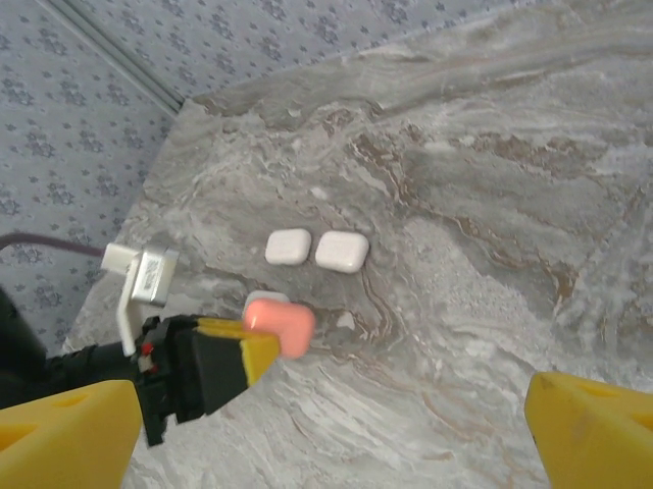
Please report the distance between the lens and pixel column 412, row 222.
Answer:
42.3 cm
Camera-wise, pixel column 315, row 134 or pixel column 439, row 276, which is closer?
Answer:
pixel column 439, row 276
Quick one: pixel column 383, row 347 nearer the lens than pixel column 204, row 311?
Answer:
yes
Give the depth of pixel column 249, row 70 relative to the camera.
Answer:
74.1 cm
